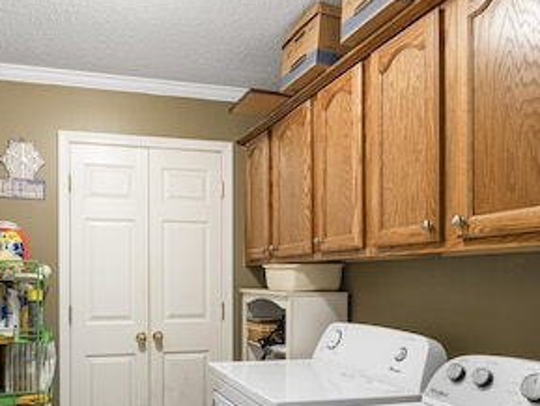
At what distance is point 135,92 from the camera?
2899 mm

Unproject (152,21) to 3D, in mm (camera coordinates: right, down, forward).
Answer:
(-567, -830, 2236)

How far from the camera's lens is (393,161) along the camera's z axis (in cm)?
171

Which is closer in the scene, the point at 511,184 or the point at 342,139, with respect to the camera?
the point at 511,184

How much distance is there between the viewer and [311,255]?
2.18 m

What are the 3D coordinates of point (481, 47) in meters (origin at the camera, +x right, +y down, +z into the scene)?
(0.53, -0.40, 1.44)

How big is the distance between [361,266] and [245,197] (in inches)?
34.9

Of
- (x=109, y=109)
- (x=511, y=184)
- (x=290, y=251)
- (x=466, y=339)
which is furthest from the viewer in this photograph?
(x=109, y=109)

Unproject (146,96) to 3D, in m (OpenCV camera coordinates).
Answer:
(-0.79, -0.65, 2.93)

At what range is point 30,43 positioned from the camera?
2.35m

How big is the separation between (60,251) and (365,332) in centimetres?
172

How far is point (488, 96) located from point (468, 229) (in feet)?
1.14

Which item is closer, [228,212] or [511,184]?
[511,184]

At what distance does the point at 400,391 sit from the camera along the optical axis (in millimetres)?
1681

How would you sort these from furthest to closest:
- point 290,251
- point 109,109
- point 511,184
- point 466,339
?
point 109,109, point 290,251, point 466,339, point 511,184

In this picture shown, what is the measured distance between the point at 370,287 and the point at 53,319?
5.76 ft

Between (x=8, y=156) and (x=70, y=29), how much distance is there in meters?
0.83

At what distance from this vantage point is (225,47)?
8.42 feet

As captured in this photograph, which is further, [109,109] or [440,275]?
[109,109]

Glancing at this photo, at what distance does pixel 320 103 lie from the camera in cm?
216

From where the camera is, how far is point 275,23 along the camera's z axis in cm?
237

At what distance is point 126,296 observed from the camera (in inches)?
107

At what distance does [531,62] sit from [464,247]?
1.59 feet
